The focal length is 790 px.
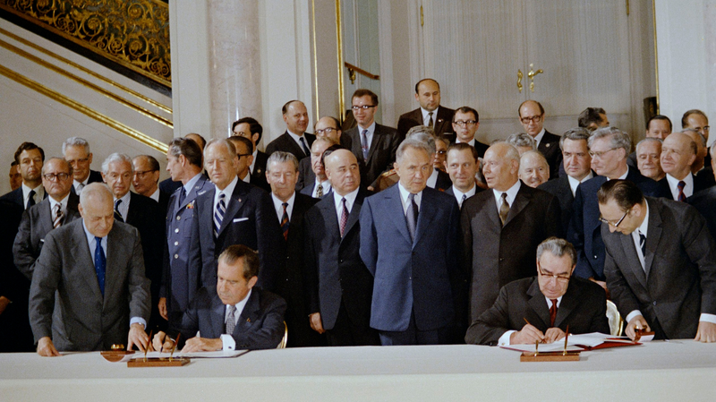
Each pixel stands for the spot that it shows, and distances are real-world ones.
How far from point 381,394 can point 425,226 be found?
1766mm

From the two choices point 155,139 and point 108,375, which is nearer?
point 108,375

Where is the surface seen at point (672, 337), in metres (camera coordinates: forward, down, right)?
(3.63, 0.63, 1.45)

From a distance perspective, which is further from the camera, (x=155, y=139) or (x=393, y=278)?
(x=155, y=139)

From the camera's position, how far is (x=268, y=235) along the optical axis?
14.9ft

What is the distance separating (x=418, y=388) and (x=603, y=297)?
1.44 m

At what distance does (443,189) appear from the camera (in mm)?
5184

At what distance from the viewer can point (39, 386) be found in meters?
2.74

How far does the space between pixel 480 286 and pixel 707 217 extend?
4.16 ft

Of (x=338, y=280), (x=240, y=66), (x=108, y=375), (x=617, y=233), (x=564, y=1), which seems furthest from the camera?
(x=564, y=1)

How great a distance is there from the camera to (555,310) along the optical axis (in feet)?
12.0

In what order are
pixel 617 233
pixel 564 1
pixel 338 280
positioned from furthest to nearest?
pixel 564 1 → pixel 338 280 → pixel 617 233

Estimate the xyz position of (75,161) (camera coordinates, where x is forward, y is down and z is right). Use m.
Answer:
(5.59, -0.28, -2.00)

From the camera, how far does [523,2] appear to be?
9.45 meters

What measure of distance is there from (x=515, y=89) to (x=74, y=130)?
4995 millimetres

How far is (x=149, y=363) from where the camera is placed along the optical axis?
299 cm

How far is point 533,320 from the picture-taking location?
3.65 metres

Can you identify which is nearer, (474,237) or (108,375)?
(108,375)

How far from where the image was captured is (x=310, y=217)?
15.3 feet

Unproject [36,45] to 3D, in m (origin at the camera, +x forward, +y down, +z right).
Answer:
(8.08, -1.60, -3.30)

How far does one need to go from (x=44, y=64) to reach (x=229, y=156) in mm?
4197

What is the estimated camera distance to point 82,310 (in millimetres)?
4012

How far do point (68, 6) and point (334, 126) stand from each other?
384 cm
